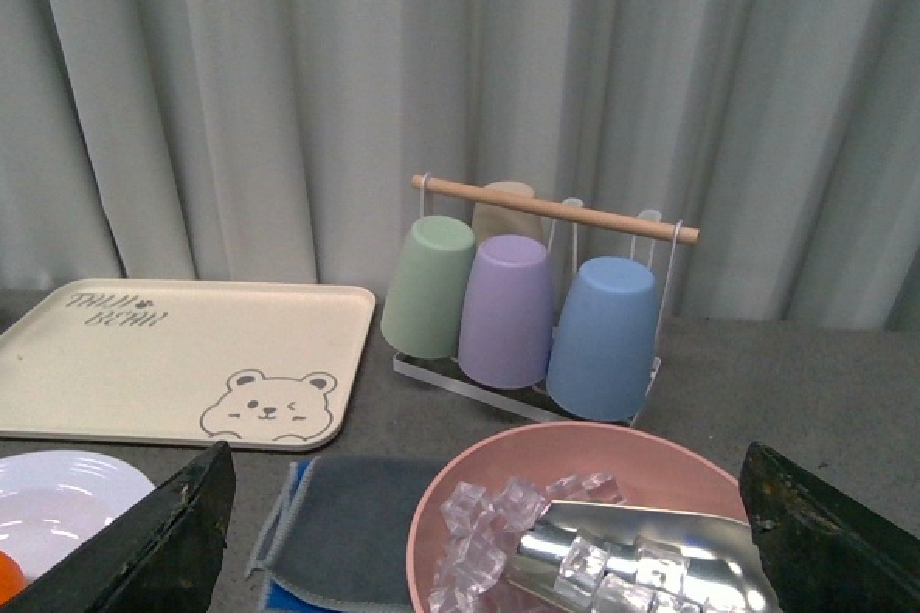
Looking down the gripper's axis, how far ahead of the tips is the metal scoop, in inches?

4.8 in.

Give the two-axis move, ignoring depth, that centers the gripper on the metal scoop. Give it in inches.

5.4 in to the right and 7.3 in down.

